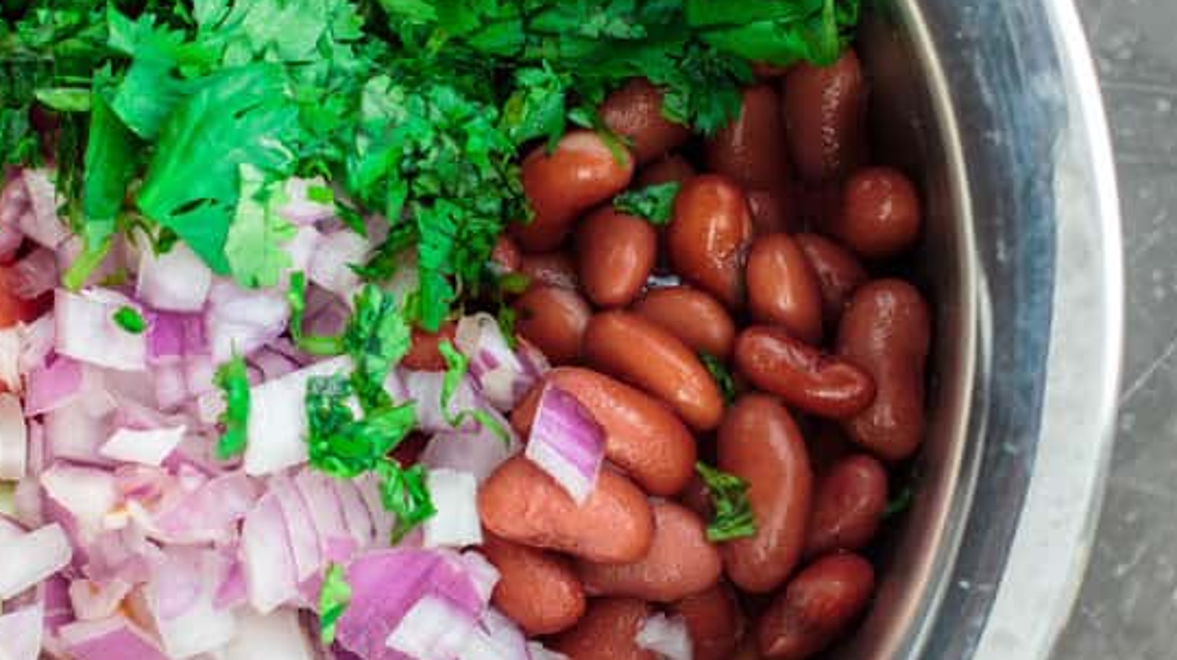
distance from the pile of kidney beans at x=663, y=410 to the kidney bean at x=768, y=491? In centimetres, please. approx. 1.3 centimetres
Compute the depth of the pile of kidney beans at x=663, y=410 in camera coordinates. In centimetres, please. approx. 26.9 centimetres
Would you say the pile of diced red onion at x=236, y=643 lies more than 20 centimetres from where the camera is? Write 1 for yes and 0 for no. 1
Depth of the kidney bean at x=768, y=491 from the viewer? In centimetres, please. approx. 26.9 centimetres
